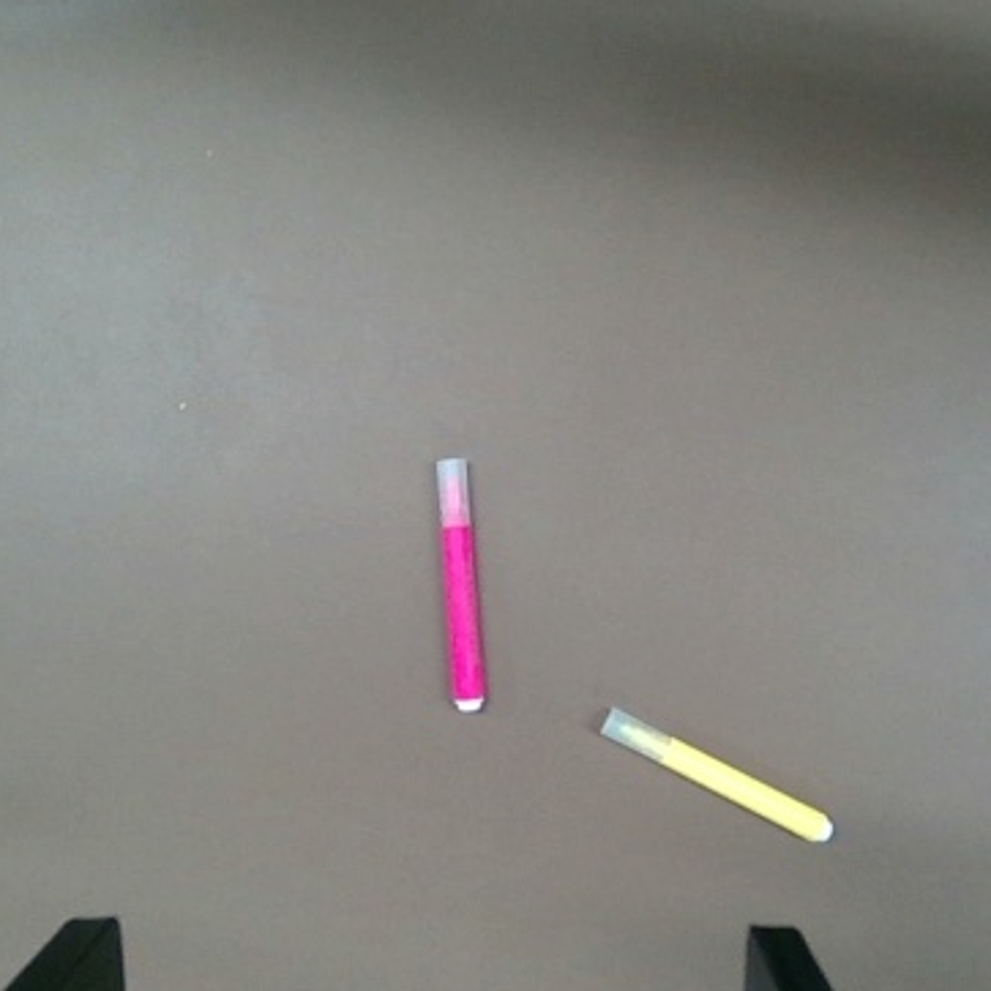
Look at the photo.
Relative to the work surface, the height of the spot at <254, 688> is 0 mm.
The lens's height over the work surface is 564 mm.
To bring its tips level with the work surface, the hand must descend 402 mm.
